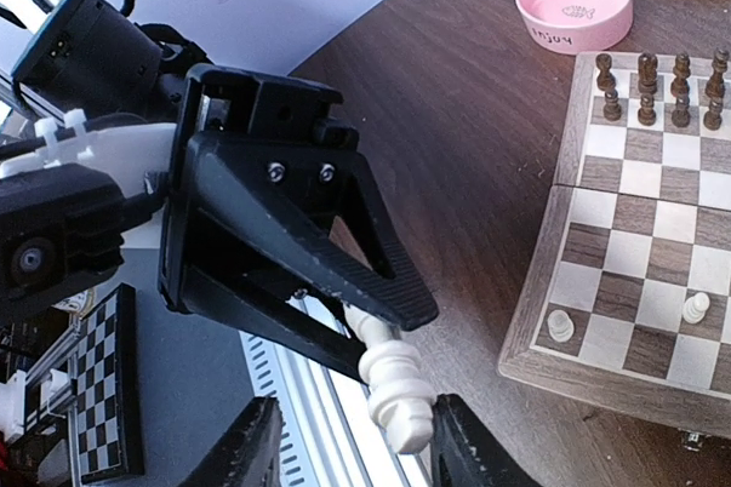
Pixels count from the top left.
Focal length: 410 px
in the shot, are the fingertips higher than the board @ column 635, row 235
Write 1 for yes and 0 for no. 0
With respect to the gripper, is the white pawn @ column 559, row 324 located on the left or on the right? Right
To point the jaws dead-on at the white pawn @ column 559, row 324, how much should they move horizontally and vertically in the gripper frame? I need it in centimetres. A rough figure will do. 13 centimetres to the right, then 8 centimetres down
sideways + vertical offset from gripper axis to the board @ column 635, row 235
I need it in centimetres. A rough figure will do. 19 centimetres to the right, then 3 centimetres down
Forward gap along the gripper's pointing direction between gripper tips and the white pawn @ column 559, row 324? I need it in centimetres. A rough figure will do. 11 centimetres
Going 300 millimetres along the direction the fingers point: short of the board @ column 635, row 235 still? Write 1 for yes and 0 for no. 0
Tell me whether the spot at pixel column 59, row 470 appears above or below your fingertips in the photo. Below
